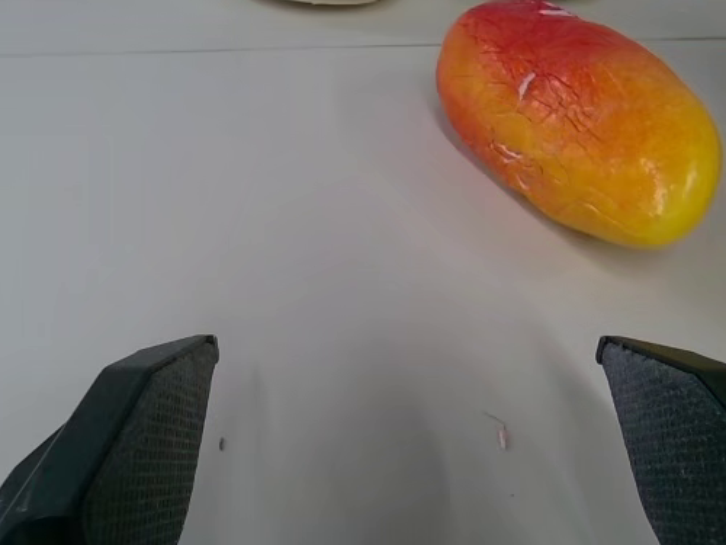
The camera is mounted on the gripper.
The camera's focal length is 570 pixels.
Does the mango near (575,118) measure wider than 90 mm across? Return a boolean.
False
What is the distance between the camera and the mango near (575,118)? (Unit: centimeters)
About 15.7 cm
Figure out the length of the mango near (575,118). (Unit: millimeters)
About 94 mm
